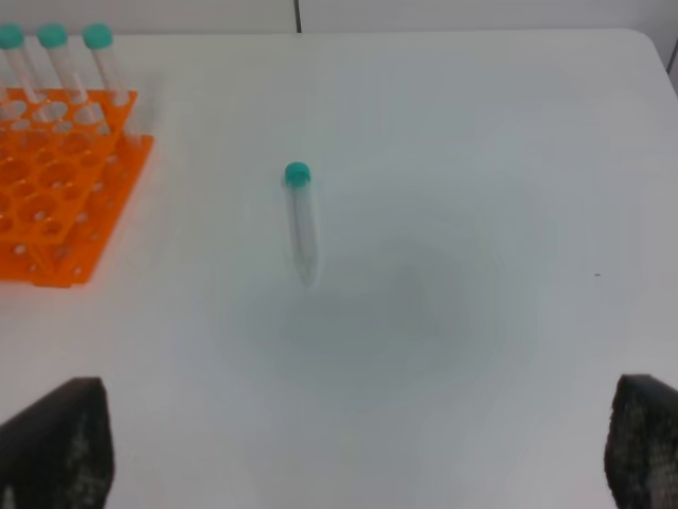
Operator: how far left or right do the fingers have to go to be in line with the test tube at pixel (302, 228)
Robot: 21 millimetres to the left.
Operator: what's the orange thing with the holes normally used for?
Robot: It's normally used to hold test tubes upright.
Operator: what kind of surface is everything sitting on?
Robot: A plain white tabletop
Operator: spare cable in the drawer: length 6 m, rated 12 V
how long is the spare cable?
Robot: 6 m
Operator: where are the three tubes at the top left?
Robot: They are standing in the orange rack.
